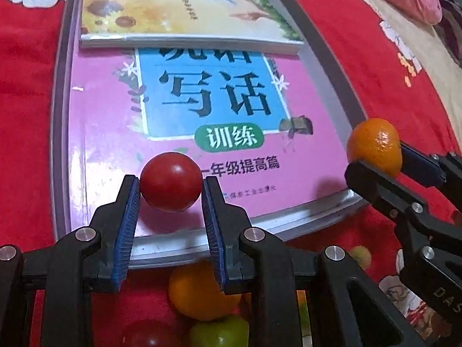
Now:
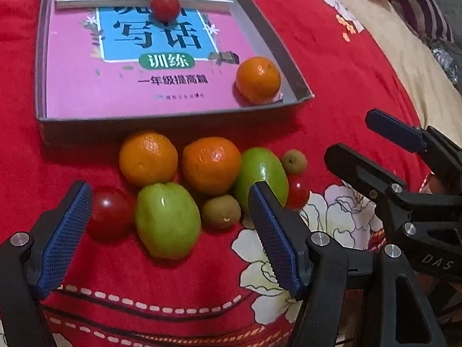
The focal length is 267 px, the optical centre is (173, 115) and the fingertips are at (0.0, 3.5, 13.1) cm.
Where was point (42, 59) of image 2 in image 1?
[61, 129]
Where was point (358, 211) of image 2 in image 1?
[402, 299]
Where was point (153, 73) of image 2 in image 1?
[214, 158]
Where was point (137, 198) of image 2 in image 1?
[189, 334]
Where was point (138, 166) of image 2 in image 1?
[192, 301]
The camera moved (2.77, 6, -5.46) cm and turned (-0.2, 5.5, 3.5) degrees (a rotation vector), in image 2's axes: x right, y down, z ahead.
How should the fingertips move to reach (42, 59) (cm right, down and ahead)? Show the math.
Same point in image 1: (61, 129)
Lens distortion: too large to triangulate
Depth by eye ≈ 18.2 cm
Right of the camera ≈ -9.9 cm
Down from the camera ≈ -4.3 cm
Offset = (right, down, depth) - fingertips = (-9.9, -4.3, 18.2) - (0.0, 3.5, 13.1) = (-9.9, -7.8, 5.1) cm
Would the fingertips close on that exact spot? no
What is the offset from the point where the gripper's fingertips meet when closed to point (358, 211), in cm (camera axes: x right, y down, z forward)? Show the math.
Same point in image 1: (402, 299)
Lens distortion: too large to triangulate
Depth by eye ≈ 20.4 cm
Right of the camera ≈ 18.3 cm
Down from the camera ≈ 9.5 cm
Offset = (right, down, depth) - fingertips = (18.3, 9.5, 20.4) - (0.0, 3.5, 13.1) = (18.3, 6.0, 7.3) cm
Would the fingertips close on that exact spot? no
